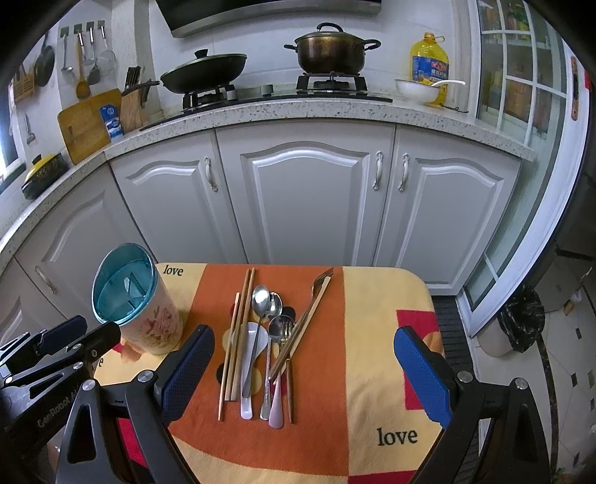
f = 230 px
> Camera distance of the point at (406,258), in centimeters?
74.2
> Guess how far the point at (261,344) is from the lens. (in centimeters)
31.2
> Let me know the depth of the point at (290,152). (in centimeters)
52.5
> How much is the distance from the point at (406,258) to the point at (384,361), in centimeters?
54.5
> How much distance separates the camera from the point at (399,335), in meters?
0.103
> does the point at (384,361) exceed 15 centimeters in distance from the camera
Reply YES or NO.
YES
